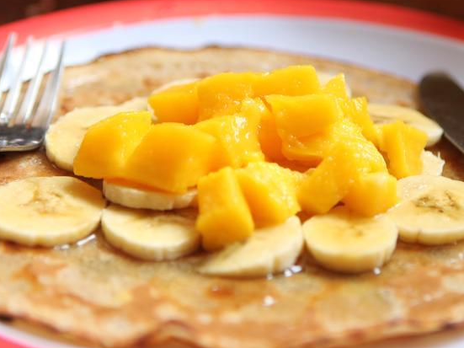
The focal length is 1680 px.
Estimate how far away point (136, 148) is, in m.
0.452
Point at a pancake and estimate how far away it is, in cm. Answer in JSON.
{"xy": [230, 307], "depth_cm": 42.0}
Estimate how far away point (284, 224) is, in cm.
44.4
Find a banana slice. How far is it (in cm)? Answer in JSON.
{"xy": [42, 211], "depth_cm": 44.8}
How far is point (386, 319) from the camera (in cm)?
41.5
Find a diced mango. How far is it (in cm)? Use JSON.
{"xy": [172, 157], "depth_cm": 44.5}
